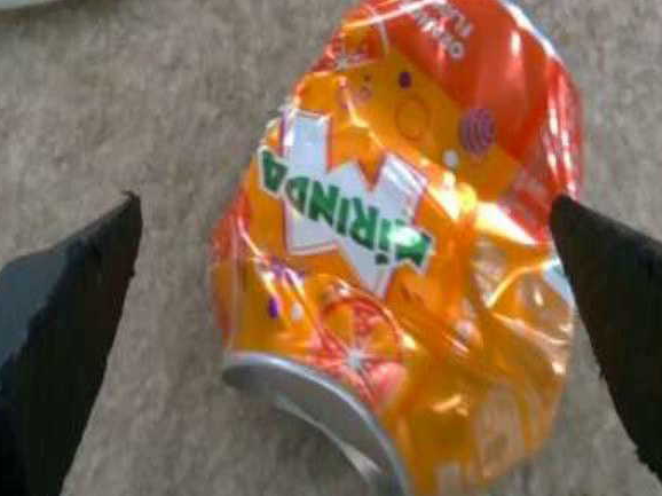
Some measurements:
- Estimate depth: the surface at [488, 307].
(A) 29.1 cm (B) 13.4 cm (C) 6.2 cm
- B
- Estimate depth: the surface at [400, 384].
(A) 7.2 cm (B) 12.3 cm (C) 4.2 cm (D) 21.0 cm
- B
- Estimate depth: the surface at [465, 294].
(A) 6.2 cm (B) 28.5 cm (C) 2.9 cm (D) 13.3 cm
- D
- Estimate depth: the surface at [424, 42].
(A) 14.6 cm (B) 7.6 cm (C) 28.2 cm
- A
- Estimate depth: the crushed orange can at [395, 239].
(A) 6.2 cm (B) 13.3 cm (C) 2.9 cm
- B
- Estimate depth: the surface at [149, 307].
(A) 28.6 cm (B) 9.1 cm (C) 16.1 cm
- C
